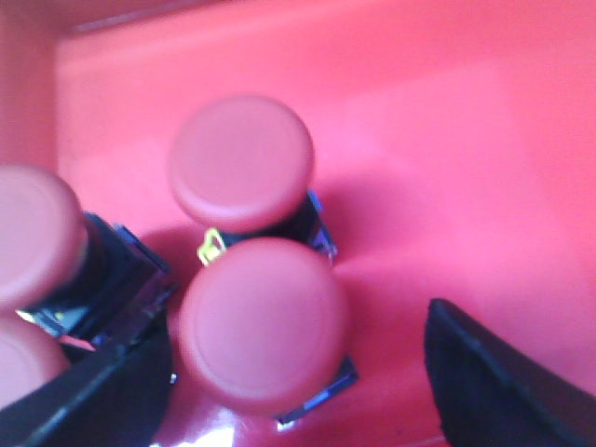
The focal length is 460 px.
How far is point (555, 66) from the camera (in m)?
0.210
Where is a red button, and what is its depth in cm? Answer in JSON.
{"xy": [264, 317], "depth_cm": 10.3}
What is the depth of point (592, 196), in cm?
18.6
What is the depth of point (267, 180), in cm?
11.4
